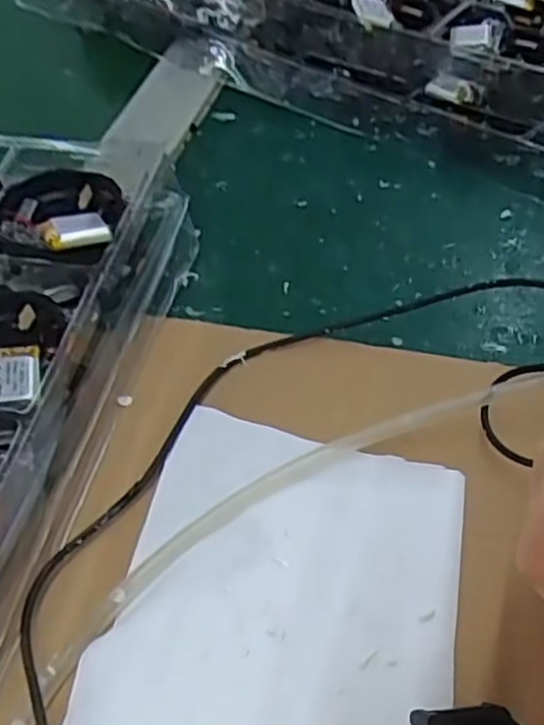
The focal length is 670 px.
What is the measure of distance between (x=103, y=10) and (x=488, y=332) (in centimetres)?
33.3

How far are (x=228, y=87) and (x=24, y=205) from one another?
17.5cm

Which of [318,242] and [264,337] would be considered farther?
[318,242]

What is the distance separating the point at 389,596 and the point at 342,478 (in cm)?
5.1

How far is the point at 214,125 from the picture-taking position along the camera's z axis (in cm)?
43.8

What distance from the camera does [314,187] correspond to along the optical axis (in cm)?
39.1

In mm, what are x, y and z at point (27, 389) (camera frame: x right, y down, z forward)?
(-79, 13, 253)

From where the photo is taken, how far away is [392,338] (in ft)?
1.002

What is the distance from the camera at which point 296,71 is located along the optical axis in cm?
43.5

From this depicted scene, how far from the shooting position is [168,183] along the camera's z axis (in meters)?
0.353

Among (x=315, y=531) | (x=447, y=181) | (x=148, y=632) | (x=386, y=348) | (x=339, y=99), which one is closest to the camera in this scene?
(x=148, y=632)

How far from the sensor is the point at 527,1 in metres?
0.422

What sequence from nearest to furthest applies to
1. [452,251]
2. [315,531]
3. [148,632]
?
[148,632] < [315,531] < [452,251]

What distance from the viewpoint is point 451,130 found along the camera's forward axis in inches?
15.16

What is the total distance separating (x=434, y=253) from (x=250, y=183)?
106mm

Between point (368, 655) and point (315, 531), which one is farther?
point (315, 531)

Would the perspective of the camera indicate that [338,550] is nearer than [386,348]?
Yes

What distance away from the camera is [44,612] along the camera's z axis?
8.85 inches

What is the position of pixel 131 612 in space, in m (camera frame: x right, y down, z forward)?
(-0.046, 0.082, 0.219)

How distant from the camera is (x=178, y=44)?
0.483 meters

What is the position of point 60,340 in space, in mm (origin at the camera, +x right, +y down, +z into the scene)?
(-75, -3, 282)

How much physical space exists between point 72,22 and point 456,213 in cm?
29.1

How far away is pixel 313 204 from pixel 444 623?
24.5cm
